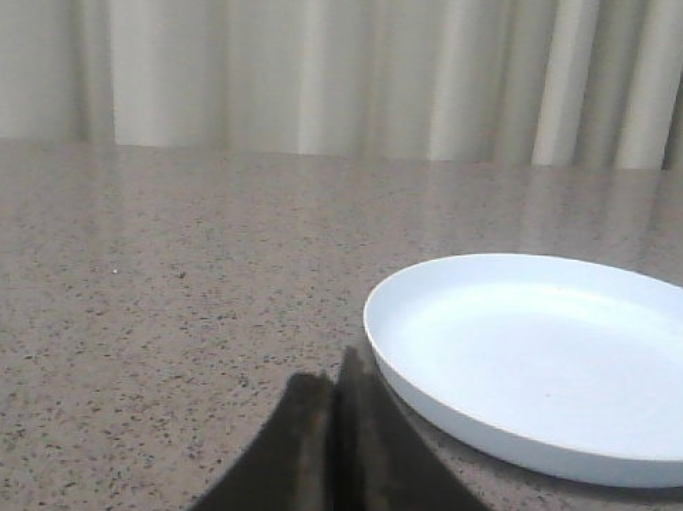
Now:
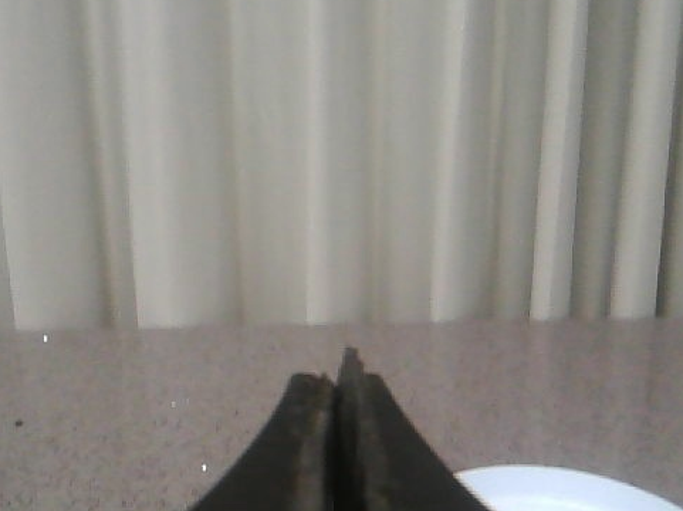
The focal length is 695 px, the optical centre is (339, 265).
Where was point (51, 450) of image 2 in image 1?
[16, 226]
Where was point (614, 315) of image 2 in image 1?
[619, 165]
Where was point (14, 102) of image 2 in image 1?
out of view
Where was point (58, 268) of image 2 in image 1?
[30, 71]
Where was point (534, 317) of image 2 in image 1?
[537, 162]
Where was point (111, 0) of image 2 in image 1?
out of view
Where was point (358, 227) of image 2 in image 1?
[358, 50]
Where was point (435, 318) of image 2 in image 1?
[433, 156]
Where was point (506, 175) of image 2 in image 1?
[523, 2]
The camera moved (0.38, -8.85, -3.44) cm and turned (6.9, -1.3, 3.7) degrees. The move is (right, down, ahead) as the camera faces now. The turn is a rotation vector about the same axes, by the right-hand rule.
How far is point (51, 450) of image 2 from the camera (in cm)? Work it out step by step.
Match in image 1: (16, 226)
Lens distortion: small
With the camera's turn undone = (16, 226) rotated by (-6.9, 1.3, -3.7) degrees = (35, 330)
Shift in y = 330 - 450 = -120 px
Pixels from centre = 330 - 265 = 65 px
Depth = (focal length · move down - pixels from centre · move ahead) / shift = (695 · (-8.85) - 65 · (-3.44)) / (-120) = (-6150.75 - (-223.6)) / (-120) = -5927.15 / (-120) = 49.4 cm
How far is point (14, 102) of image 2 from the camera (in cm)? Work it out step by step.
Match in image 1: out of view, so can't triangulate
Estimated depth ≈ 68.0 cm
